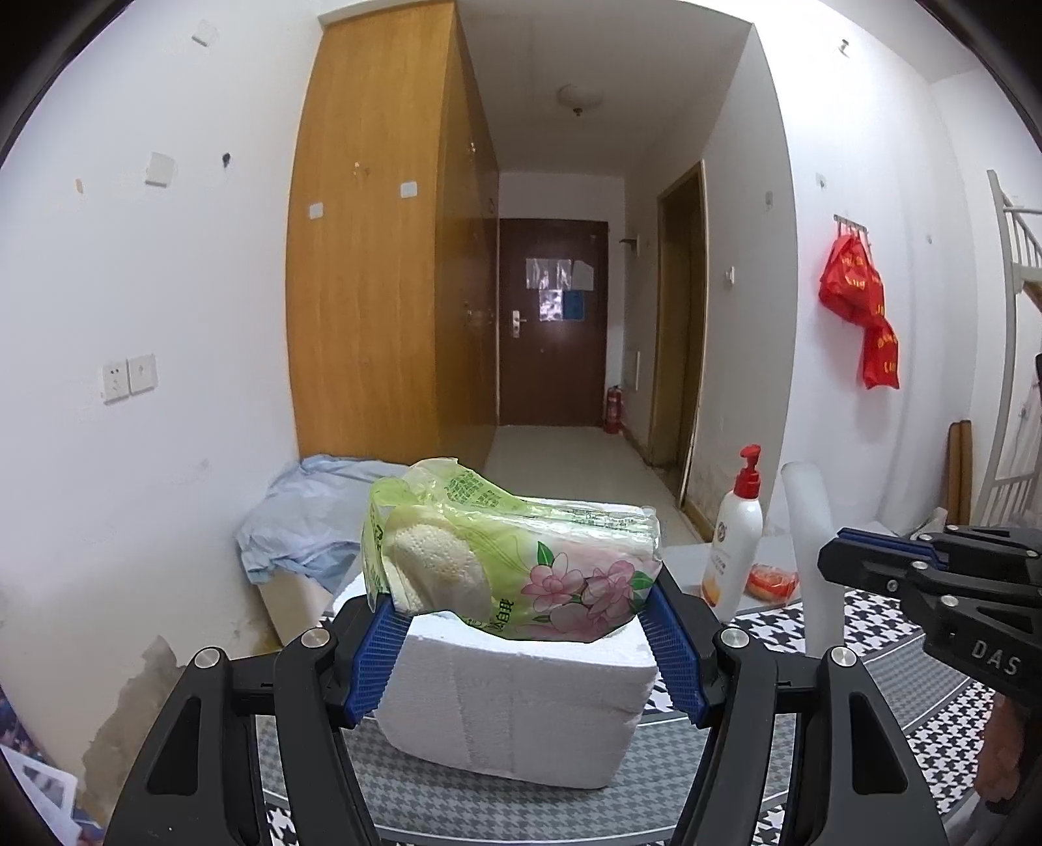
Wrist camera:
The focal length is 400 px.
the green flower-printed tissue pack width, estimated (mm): 39
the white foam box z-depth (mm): 187
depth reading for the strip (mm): 138
